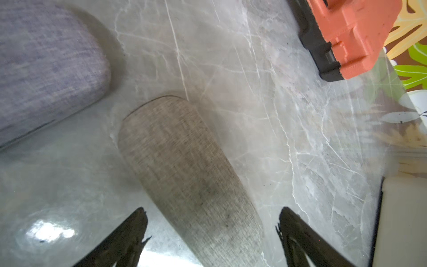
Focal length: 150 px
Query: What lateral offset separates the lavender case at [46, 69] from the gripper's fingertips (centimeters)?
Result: Left by 8.4cm
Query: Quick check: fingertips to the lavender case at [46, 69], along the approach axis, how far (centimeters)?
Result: 1.8cm
